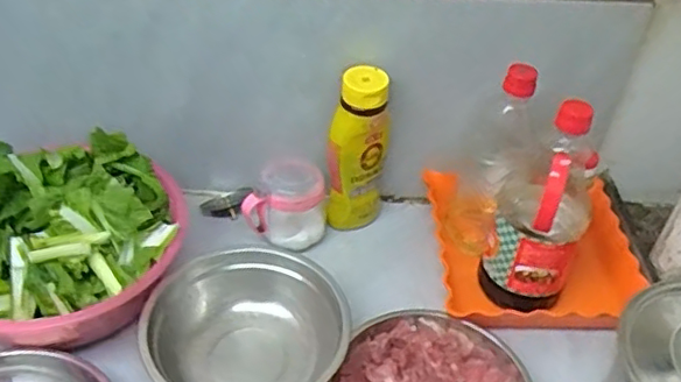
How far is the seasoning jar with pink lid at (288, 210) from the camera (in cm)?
87.0
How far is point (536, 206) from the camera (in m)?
0.711
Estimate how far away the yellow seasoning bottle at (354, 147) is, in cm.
85.8
